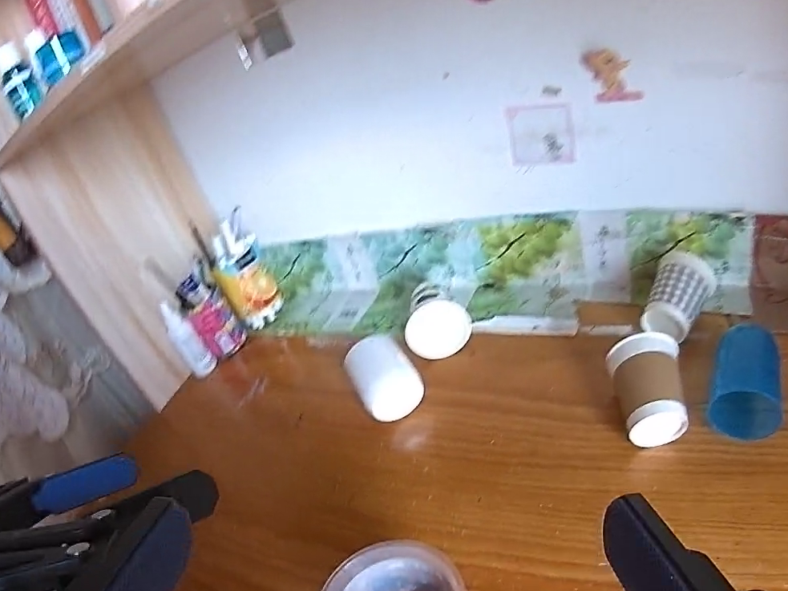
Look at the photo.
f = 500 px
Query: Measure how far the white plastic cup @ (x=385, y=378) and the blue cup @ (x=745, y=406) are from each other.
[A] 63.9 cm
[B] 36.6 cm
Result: B
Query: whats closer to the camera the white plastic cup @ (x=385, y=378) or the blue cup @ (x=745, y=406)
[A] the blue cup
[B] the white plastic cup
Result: A
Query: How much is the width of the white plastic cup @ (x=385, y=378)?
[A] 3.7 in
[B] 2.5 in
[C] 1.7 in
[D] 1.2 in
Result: B
